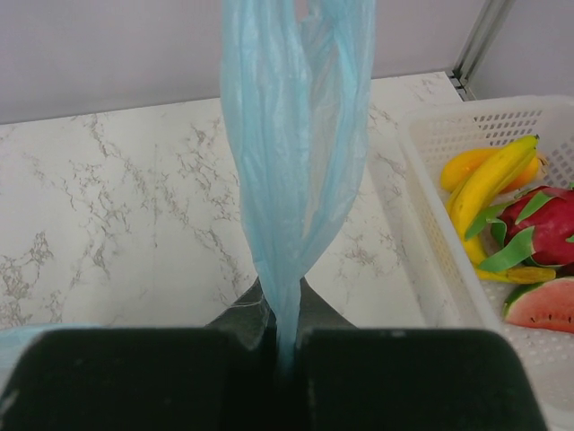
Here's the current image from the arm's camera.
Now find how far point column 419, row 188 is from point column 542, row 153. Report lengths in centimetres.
21.5 cm
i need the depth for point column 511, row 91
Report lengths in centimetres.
57.4 cm
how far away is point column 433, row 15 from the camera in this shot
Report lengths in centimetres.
56.5 cm
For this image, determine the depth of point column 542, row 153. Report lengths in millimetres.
493 mm
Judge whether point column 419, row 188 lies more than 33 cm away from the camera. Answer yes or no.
Yes
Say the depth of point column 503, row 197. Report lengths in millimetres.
429 mm
